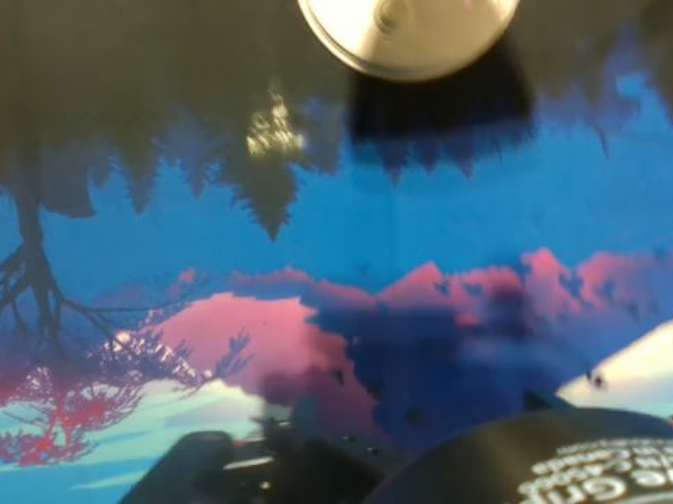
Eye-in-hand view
**In this image, is the spot at pixel [466, 371] over 20 centimeters away from the camera? Yes or no?**
yes

**From where this photo was taken, how far away is the spot at pixel [447, 102] (cm)?**
42.1 centimeters

**From this vantage point, how far off is the spot at pixel [623, 245] (cm)?**
43.5 centimeters

**please estimate depth for the spot at pixel [44, 84]
Report lengths in cm.**
40.4 centimeters

